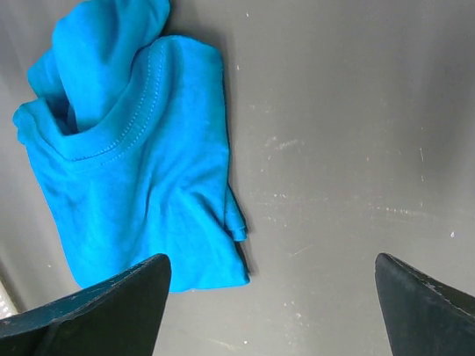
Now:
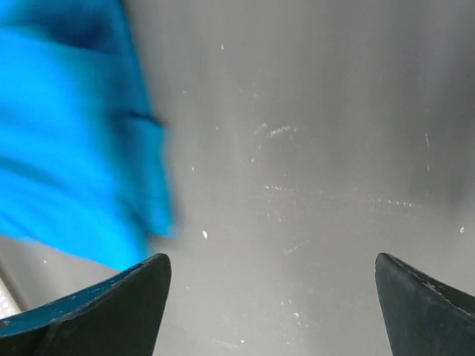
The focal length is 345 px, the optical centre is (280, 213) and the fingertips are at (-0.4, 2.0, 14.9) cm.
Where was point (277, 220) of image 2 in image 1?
[282, 225]
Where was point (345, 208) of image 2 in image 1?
[347, 215]
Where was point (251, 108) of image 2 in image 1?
[263, 123]
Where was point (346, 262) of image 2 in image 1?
[346, 265]
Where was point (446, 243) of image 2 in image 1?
[438, 248]
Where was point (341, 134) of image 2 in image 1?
[344, 147]
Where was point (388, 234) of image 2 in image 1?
[386, 239]
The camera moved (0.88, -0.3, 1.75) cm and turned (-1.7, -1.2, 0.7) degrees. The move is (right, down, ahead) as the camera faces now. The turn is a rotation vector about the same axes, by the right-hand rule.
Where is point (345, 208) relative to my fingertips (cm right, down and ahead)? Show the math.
Same point in image 1: (347, 215)
Lens distortion: small, but the parallax is too slight for a reliable depth
Depth: about 19.1 cm
Right of the camera = (x - centre x) * depth / focal length = (345 - 280) * 19.1 / 345 = 3.6 cm
Down from the camera = (y - centre y) * depth / focal length = (208 - 213) * 19.1 / 345 = -0.3 cm
From the fingertips = (right, down, depth) - fingertips = (3.6, -0.3, 19.1) - (-0.4, 2.0, 14.9) = (4.0, -2.3, 4.2) cm
Between the fingers? no
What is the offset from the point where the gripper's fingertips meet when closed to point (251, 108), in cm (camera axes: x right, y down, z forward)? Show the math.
Same point in image 1: (263, 123)
Lens distortion: small
Without the rotation = (263, 123) rotated by (1.7, 1.2, -0.7) degrees = (269, 112)
Shift in x = 269 - 251 = 18 px
Pixels from centre = 269 - 280 = -11 px
Depth = (focal length * move right - pixels from centre * move ahead) / shift = (345 * 0.88 - (-11) * 1.75) / 18 = (303.6 - (-19.25)) / 18 = 322.85 / 18 = 17.9 cm
Right of the camera = (x - centre x) * depth / focal length = (251 - 280) * 17.9 / 345 = -1.5 cm
Down from the camera = (y - centre y) * depth / focal length = (108 - 213) * 17.9 / 345 = -5.4 cm
From the fingertips = (right, down, depth) - fingertips = (-1.5, -5.4, 17.9) - (-0.4, 2.0, 14.9) = (-1.1, -7.4, 3.0) cm
Between the fingers? no
